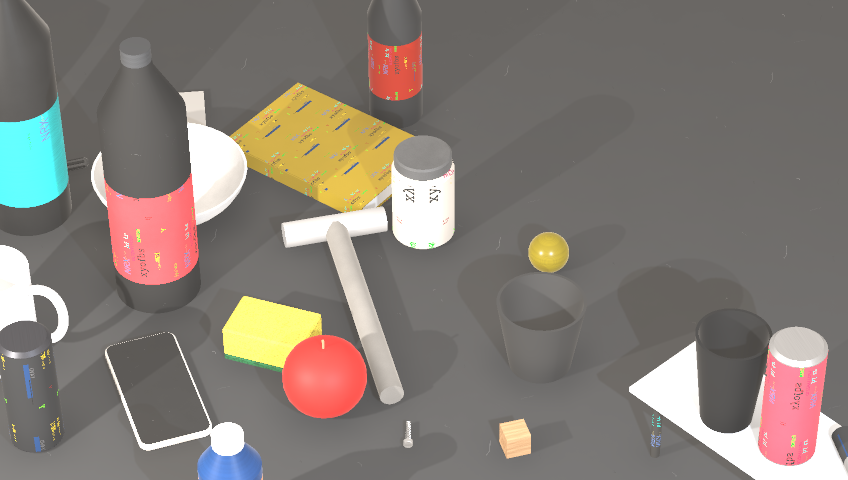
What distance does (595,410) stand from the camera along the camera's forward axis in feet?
8.37

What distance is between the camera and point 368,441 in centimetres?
252.1

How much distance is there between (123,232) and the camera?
2.60m

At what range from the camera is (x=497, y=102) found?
292.8cm

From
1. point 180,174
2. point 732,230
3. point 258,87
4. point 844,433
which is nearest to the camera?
point 844,433

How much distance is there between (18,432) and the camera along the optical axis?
8.183 feet

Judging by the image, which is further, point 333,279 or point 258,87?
point 258,87

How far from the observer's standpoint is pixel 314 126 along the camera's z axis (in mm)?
2866

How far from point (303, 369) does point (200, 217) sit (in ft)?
0.95

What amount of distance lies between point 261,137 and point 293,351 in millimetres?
401

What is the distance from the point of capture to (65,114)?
2.92 metres

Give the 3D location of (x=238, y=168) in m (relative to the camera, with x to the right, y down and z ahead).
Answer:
(-0.201, -0.078, 2.792)

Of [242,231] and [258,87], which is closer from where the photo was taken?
[242,231]

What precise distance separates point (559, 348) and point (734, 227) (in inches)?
12.54

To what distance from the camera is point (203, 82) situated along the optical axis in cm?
296.0

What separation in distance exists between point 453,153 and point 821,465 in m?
0.66

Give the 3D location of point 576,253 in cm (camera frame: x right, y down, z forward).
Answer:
(16.2, 1.4, 273.0)
